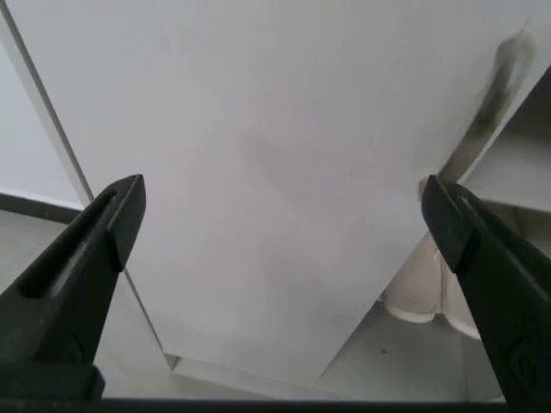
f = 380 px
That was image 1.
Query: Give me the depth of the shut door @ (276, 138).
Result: 23.3 centimeters from the camera.
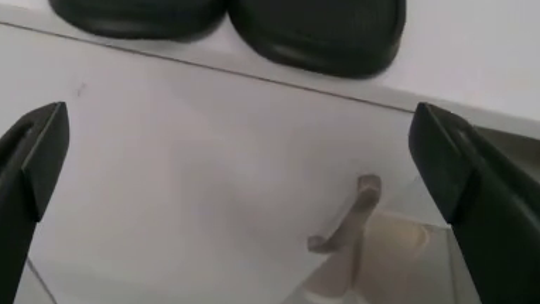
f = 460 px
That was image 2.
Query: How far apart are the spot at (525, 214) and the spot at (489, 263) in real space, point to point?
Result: They're about 1.3 centimeters apart.
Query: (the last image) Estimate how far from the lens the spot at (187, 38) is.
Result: Its depth is about 17.9 centimeters.
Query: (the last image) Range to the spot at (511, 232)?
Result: It's about 9.4 centimeters away.
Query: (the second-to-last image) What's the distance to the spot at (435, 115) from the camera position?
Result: It's about 20.1 centimeters away.
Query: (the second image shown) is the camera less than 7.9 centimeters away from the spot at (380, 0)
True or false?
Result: false
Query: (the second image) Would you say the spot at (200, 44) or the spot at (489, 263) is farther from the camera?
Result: The spot at (200, 44) sits farther back.
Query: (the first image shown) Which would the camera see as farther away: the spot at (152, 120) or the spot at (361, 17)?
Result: It's the spot at (152, 120).
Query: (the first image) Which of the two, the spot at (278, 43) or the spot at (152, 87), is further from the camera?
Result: It would be the spot at (152, 87).
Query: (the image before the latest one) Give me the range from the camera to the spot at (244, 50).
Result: Its depth is about 19.3 centimeters.
